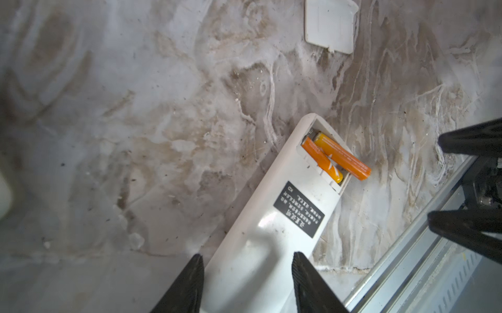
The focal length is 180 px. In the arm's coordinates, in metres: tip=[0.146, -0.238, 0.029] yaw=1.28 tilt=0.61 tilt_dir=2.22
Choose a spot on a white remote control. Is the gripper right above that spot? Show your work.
White remote control: pixel (271, 230)
Going straight down, the gripper lands at: (243, 262)
Offset right in the image ≈ 0.018 m
Offset up in the image ≈ 0.015 m
Image right, in the arm's axes = (cos(yaw), sin(yaw)) = (cos(1.28), sin(1.28)) = (0.287, 0.958)
Image up, in the arm's axes = (-sin(yaw), cos(yaw)) = (-0.958, 0.287)
Move = offset right × image right + offset up × image up = 0.018 × (0.287, 0.958) + 0.015 × (-0.958, 0.287) = (-0.009, 0.022) m
Target = tip + move = (0.146, -0.238) + (-0.009, 0.022) = (0.137, -0.216) m
Length of the move = √((-0.009)² + 0.022²) = 0.024 m
Lined up (within 0.02 m)? 0.024 ≥ 0.02, so no
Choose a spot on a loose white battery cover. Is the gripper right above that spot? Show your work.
Loose white battery cover: pixel (330, 24)
Going straight down, the gripper lands at: (243, 262)
Offset right in the image ≈ 0.080 m
Offset up in the image ≈ 0.157 m
Image right, in the arm's axes = (cos(yaw), sin(yaw)) = (cos(1.28), sin(1.28)) = (0.287, 0.958)
Image up, in the arm's axes = (-sin(yaw), cos(yaw)) = (-0.958, 0.287)
Move = offset right × image right + offset up × image up = 0.080 × (0.287, 0.958) + 0.157 × (-0.958, 0.287) = (-0.127, 0.122) m
Target = tip + move = (0.146, -0.238) + (-0.127, 0.122) = (0.019, -0.116) m
Length of the move = √((-0.127)² + 0.122²) = 0.176 m
Lined up (within 0.02 m)? 0.176 ≥ 0.02, so no
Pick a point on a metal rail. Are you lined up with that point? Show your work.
Metal rail: pixel (407, 244)
Going straight down, the gripper lands at: (243, 262)
Offset right in the image ≈ 0.192 m
Offset up in the image ≈ -0.026 m, ignoring height (the point only appears above the landing spot because of the viewpoint)
Image right, in the arm's axes = (cos(yaw), sin(yaw)) = (cos(1.28), sin(1.28)) = (0.287, 0.958)
Image up, in the arm's axes = (-sin(yaw), cos(yaw)) = (-0.958, 0.287)
Move = offset right × image right + offset up × image up = 0.192 × (0.287, 0.958) + (-0.026) × (-0.958, 0.287) = (0.080, 0.176) m
Target = tip + move = (0.146, -0.238) + (0.080, 0.176) = (0.226, -0.062) m
Length of the move = √(0.080² + 0.176²) = 0.193 m
Lined up (within 0.02 m)? 0.193 ≥ 0.02, so no
